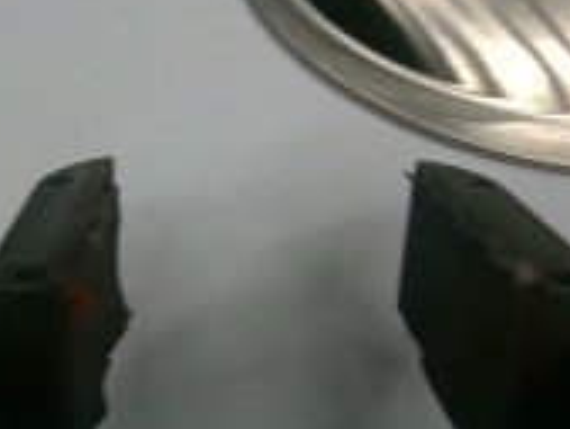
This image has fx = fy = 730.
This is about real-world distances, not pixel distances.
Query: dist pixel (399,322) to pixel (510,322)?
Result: Somewhere around 46 mm.
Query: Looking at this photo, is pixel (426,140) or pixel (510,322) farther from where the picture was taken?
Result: My answer is pixel (426,140).
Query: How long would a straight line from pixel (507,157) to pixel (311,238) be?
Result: Roughly 37 mm.
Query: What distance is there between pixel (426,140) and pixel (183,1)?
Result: Best guess: 59 mm.
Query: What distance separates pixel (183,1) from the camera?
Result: Estimated at 153 mm.
